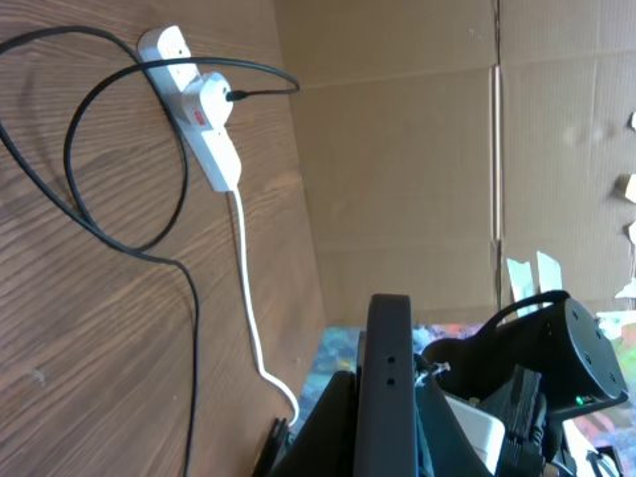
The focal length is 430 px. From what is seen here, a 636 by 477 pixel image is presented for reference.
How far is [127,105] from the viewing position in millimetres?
439

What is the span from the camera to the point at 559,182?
891 mm

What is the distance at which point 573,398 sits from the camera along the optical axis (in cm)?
21.4

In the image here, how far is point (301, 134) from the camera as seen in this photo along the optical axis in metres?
0.98

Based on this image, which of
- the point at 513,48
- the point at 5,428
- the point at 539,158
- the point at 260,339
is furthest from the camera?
the point at 539,158

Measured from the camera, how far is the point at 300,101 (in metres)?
0.96

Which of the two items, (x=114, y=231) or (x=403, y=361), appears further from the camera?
(x=114, y=231)

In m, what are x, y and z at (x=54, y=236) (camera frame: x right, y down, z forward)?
(-0.199, -0.001, 0.348)

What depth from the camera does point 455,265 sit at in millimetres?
1010

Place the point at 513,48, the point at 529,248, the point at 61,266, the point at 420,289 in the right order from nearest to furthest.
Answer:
1. the point at 61,266
2. the point at 513,48
3. the point at 529,248
4. the point at 420,289

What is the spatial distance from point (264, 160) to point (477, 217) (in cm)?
50.1

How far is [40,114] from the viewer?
34.4cm

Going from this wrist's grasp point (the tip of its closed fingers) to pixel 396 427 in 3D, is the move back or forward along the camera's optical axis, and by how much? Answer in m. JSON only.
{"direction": "back", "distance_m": 0.027}

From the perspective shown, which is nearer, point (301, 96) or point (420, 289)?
point (301, 96)

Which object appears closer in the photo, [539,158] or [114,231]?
[114,231]

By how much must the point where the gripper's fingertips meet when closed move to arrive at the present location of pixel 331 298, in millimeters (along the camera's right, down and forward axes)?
(30, 121, 1014)

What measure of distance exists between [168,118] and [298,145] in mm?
507

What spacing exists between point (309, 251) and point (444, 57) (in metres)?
0.52

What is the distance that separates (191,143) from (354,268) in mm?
610

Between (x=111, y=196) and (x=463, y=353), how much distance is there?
33.2cm

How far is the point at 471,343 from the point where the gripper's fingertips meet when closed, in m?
0.20

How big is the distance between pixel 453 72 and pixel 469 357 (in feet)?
2.50

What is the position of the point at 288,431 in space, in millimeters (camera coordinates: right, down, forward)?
(-50, 336, 757)

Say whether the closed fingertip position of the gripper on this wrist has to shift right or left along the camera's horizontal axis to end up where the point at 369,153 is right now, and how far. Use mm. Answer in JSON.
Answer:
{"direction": "right", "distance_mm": 108}

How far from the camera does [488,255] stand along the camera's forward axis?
98.2cm

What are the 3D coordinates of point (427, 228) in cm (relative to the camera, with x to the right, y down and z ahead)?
(25.8, -2.3, 99.4)

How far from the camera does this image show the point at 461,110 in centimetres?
89.1
